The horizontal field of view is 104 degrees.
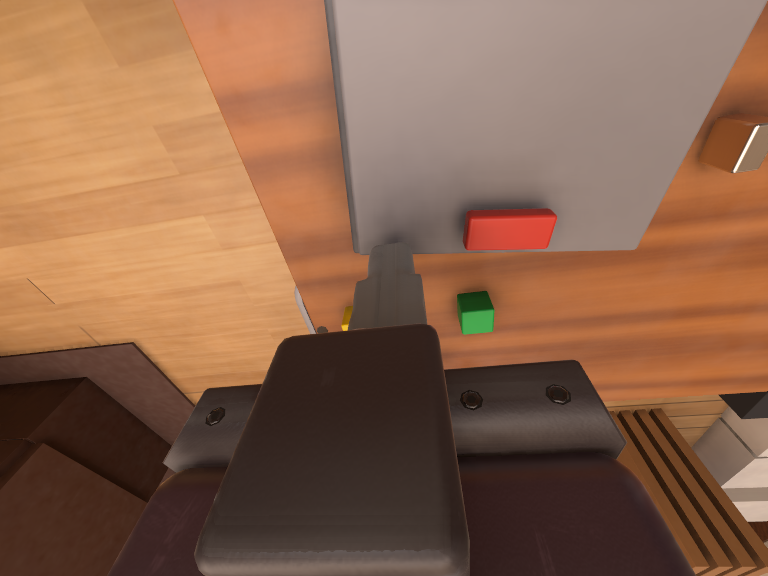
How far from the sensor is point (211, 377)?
5.304 ft

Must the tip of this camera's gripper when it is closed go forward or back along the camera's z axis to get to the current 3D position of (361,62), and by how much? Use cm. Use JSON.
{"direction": "back", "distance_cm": 4.2}

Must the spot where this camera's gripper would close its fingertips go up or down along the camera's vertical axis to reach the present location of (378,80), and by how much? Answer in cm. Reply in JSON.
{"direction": "up", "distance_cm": 7.1}

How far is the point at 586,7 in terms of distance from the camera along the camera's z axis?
4.12 inches

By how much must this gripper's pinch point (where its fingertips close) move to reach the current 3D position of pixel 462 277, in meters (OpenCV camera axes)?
(0.060, 0.002, 0.093)

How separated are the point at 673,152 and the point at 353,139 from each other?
14.0cm

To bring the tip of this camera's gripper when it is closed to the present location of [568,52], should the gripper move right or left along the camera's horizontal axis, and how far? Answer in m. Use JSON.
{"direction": "right", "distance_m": 0.064}

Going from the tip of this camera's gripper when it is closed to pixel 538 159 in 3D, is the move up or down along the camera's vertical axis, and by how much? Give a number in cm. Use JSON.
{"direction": "up", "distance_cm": 4.6}

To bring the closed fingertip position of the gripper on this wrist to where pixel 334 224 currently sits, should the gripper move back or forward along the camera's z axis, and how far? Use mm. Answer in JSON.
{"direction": "forward", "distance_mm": 68}

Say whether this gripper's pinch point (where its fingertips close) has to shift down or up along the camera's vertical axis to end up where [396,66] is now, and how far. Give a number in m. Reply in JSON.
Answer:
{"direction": "up", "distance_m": 0.074}

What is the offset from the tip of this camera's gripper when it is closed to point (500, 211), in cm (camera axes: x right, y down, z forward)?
(4.9, -2.5, -1.7)

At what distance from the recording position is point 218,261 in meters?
1.163

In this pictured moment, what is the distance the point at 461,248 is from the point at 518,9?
9.6cm

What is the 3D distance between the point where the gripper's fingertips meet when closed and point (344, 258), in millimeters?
94

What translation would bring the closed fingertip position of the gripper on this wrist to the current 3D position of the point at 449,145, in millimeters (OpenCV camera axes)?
(24, -52, -25)

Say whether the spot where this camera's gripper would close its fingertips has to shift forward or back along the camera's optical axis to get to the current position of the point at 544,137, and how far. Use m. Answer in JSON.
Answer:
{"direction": "back", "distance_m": 0.028}

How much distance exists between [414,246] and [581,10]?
10.8cm

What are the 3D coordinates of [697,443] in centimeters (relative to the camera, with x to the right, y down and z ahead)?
(192.1, 95.3, 184.6)

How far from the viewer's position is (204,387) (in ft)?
5.496

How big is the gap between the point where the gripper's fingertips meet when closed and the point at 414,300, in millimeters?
50
